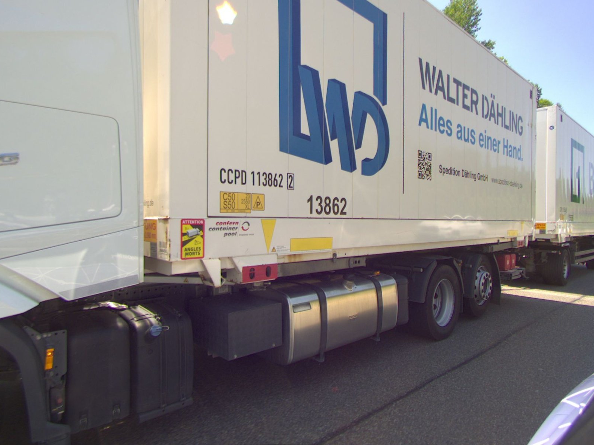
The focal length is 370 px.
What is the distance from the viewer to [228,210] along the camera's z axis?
253 cm

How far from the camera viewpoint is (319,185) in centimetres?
305

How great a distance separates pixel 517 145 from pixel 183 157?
6.11 metres

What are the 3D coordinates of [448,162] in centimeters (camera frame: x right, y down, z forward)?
(189, -72, 473)

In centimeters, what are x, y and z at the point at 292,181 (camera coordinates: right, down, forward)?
(-4, -31, 291)

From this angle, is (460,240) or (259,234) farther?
(460,240)

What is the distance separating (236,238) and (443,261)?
3.86 m

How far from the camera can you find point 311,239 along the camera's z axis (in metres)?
3.10

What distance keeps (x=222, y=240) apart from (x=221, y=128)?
2.44ft

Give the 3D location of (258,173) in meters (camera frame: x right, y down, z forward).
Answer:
(-0.28, -0.35, 2.71)

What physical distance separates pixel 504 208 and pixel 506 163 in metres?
0.72

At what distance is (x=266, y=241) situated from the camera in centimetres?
278

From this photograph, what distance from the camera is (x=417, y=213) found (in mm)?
4244

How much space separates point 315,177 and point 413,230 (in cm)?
169

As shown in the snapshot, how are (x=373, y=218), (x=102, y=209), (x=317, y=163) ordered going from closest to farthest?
(x=102, y=209), (x=317, y=163), (x=373, y=218)

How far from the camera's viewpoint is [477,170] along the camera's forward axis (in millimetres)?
5374

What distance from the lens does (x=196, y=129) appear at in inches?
95.7

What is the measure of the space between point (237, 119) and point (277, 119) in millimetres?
379

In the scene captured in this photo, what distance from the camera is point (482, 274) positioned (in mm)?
5831

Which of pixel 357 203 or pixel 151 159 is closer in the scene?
pixel 151 159

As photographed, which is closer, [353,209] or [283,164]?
[283,164]

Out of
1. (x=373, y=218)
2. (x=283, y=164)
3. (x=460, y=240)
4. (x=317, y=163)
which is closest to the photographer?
(x=283, y=164)

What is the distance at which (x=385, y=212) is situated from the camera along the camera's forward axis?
12.6 feet
